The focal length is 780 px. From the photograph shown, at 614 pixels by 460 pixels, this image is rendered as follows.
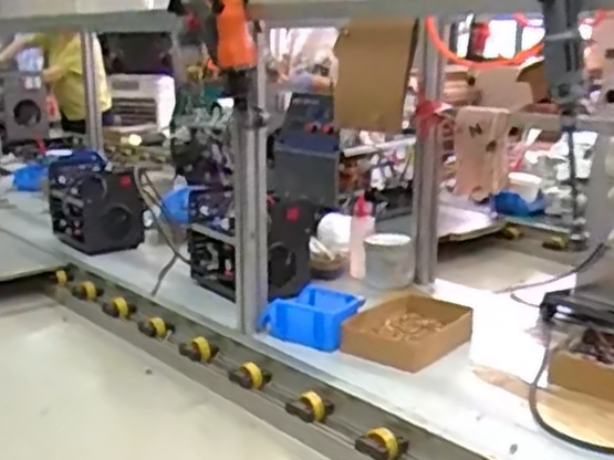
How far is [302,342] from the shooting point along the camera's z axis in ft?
4.172

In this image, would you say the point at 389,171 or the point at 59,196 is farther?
the point at 389,171

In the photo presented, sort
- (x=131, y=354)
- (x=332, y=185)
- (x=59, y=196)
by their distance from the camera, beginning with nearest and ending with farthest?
1. (x=131, y=354)
2. (x=59, y=196)
3. (x=332, y=185)

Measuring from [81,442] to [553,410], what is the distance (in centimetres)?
67.4

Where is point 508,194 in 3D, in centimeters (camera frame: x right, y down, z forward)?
(57.6, -10.3, 225.2)

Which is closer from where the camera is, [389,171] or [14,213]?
[389,171]

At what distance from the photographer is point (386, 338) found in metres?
1.295

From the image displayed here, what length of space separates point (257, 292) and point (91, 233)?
0.693 m

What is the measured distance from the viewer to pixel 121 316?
154.6 centimetres

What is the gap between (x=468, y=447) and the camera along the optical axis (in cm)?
96.7

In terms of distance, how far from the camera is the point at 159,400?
4.115 ft

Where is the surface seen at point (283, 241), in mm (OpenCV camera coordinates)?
(-44, 22, 1471)

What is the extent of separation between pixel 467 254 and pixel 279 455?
1110 millimetres

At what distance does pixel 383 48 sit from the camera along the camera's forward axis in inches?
64.58

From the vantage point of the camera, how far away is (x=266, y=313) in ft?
4.303

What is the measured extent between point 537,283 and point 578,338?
0.427m

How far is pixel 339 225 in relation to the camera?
1.727 meters

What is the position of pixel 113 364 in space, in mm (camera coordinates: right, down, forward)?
(-345, 240, 1388)

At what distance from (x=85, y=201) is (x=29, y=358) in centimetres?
48.9

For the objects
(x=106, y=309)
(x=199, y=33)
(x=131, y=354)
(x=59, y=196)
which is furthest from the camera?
(x=59, y=196)

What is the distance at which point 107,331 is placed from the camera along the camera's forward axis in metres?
1.499

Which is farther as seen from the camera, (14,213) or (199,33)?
(14,213)

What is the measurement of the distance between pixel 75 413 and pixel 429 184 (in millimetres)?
792
